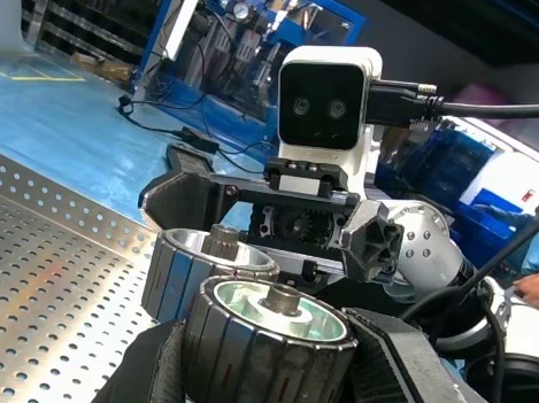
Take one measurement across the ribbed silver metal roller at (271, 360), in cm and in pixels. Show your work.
True span ~ 3.2 cm
Opposite edges: (185, 332), (342, 383)
Apparent span = sqrt((342 - 185)**2 + (383 - 332)**2) = 165 px
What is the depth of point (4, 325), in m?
0.311
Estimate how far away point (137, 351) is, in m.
0.082
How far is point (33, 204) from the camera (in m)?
0.467
